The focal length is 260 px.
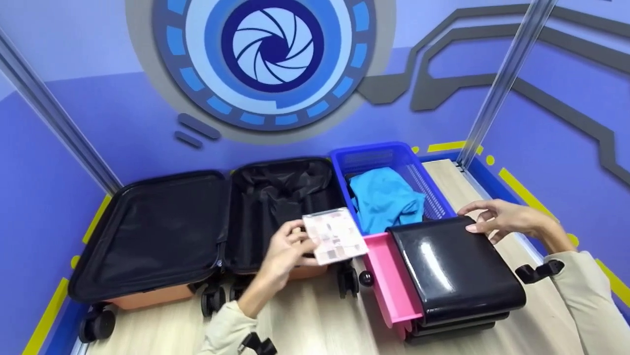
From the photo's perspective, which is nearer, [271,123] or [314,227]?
[314,227]

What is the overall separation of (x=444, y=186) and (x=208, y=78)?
0.801m

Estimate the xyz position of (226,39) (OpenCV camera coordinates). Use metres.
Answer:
(-0.194, -0.306, 0.599)

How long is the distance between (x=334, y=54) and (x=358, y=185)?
36.0cm

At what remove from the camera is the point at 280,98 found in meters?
0.729

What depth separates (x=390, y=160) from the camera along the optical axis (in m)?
0.902

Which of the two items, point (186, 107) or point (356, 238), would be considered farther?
point (186, 107)

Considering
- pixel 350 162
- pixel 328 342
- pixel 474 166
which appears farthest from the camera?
pixel 474 166

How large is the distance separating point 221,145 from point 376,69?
50.3cm

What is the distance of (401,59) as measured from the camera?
70.0 centimetres

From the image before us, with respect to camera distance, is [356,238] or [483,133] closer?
[356,238]

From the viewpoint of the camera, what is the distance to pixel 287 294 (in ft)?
2.114

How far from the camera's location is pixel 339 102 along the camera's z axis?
2.497 feet

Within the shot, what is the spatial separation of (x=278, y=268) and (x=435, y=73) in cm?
67.7

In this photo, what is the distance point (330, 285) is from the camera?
2.149ft

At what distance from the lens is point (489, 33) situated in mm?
685

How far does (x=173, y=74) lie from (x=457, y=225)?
2.427ft

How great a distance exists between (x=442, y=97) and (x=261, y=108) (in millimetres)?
553

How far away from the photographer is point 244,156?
83.7 centimetres

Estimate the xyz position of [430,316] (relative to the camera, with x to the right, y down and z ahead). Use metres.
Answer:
(0.203, 0.247, 0.447)

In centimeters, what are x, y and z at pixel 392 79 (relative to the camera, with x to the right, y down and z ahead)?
(22.9, -26.6, 73.8)

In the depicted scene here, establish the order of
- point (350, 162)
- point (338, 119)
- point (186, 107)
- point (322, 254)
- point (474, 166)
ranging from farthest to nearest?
point (474, 166), point (350, 162), point (338, 119), point (186, 107), point (322, 254)

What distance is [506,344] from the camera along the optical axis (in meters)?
0.557
